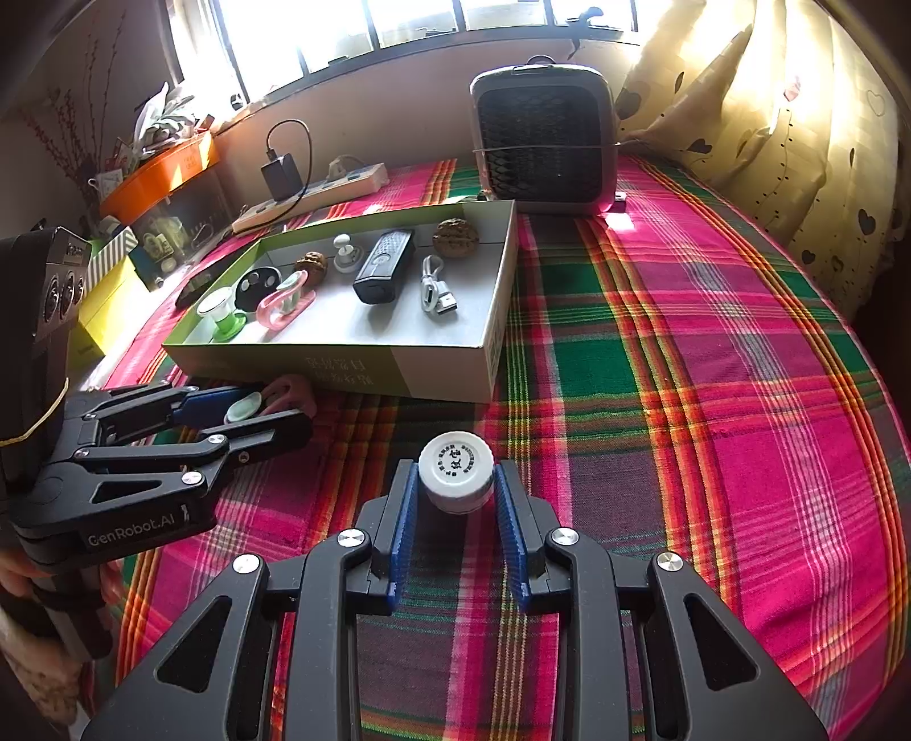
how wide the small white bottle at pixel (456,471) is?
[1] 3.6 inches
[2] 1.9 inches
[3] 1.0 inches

3

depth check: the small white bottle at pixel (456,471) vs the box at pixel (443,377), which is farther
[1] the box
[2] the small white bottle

1

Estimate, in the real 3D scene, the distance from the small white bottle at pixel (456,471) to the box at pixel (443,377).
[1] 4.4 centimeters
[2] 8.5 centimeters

1

